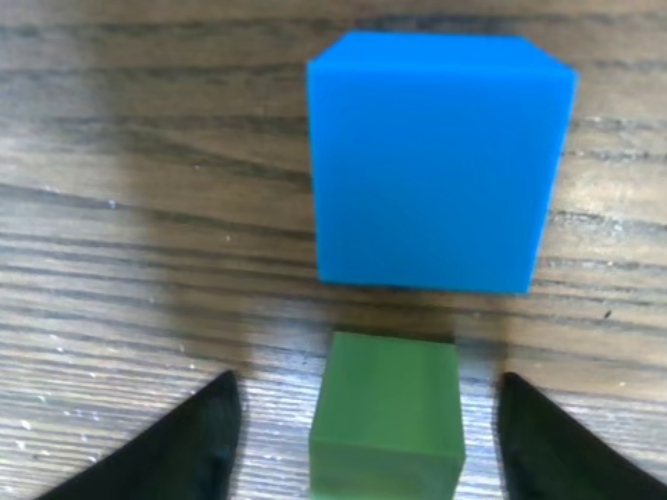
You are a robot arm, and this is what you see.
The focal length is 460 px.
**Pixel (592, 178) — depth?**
About 7.2 centimetres

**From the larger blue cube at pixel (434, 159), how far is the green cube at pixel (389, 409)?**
About 5.0 centimetres

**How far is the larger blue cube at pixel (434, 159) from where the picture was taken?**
About 4.8 centimetres

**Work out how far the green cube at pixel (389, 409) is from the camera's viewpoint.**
About 8.0 centimetres

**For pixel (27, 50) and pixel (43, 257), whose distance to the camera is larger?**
Pixel (43, 257)

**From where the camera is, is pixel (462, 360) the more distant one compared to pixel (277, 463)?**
Yes

